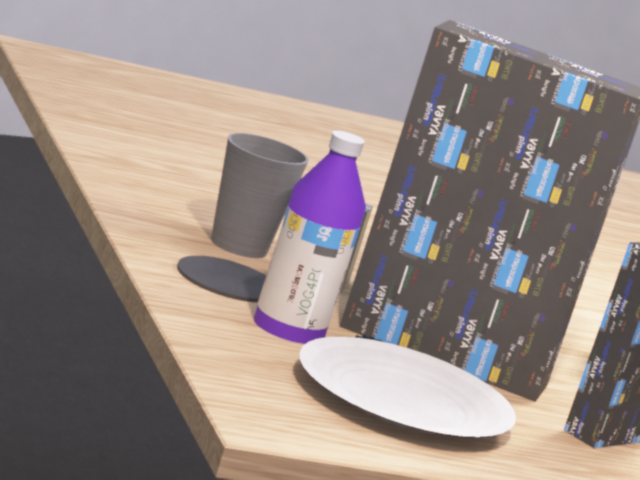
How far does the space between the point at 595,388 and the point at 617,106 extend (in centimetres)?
25.2

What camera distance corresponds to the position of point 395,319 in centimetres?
219.8

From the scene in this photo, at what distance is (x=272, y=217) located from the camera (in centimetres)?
232.4

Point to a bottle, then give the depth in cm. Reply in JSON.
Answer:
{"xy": [314, 246], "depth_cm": 210.9}

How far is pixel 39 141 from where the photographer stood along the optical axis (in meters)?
2.59

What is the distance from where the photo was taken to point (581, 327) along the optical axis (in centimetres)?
244.6

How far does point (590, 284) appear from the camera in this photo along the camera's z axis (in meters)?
2.61

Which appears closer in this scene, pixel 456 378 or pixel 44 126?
pixel 456 378

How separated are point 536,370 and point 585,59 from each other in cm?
345.0

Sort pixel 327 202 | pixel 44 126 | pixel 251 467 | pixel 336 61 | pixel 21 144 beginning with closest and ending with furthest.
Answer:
1. pixel 251 467
2. pixel 327 202
3. pixel 44 126
4. pixel 21 144
5. pixel 336 61

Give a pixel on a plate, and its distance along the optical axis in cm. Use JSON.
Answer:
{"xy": [407, 387], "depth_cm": 209.8}

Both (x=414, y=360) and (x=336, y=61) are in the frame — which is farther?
(x=336, y=61)

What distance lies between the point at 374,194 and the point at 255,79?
2.34 m

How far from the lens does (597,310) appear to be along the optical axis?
8.278 ft

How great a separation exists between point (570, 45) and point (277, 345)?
348.9cm

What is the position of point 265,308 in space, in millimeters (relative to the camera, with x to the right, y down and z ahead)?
(-50, 62, 2141)

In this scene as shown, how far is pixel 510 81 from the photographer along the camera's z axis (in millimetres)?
2122

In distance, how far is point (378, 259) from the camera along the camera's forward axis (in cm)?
219.1

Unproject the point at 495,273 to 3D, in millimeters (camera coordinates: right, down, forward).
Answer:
(161, 31, 2162)
